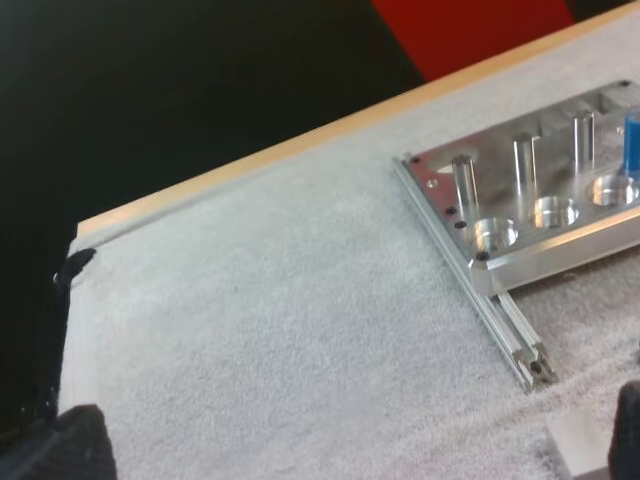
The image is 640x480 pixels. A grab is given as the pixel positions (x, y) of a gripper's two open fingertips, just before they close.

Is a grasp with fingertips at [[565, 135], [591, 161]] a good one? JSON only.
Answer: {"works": true}

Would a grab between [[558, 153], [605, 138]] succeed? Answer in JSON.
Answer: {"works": true}

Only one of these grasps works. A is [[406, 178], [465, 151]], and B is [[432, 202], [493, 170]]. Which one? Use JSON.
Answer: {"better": "B", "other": "misses"}

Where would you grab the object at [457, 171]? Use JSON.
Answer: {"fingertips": [[447, 174], [485, 203]]}

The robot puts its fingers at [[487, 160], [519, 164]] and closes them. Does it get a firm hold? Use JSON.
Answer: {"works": false, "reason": "finger_hits_object"}

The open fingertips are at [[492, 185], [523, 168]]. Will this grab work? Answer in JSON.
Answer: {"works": false, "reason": "finger_hits_object"}

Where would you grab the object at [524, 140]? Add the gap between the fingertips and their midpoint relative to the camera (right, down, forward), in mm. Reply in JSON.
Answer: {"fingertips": [[503, 170], [547, 164]], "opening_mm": 36, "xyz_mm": [164, -72, 521]}

